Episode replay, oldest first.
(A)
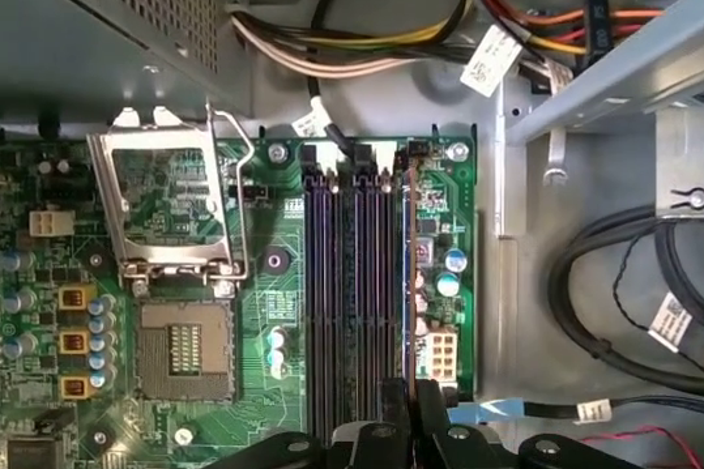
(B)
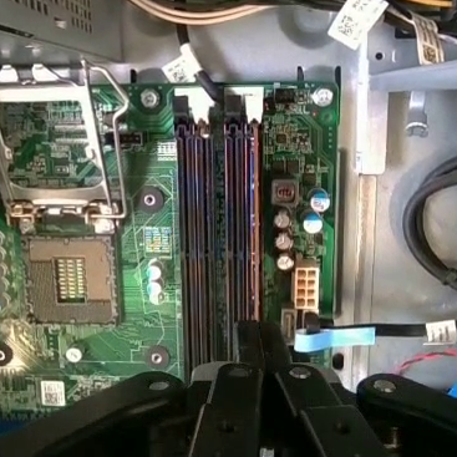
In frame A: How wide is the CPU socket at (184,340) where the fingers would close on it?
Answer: 4.0 centimeters.
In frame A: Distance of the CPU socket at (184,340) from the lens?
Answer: 21.1 centimeters.
